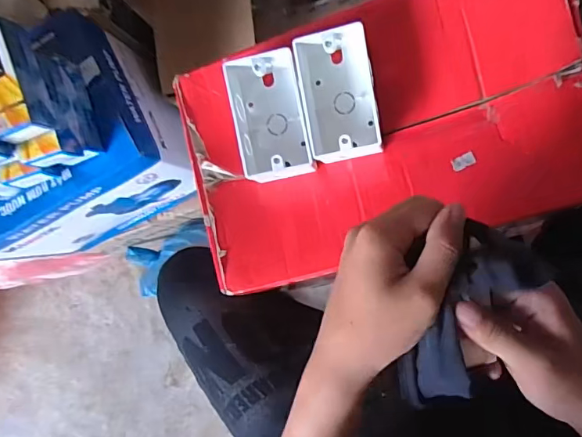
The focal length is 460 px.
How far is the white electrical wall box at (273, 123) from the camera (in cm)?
43.2
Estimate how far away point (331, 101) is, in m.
0.401
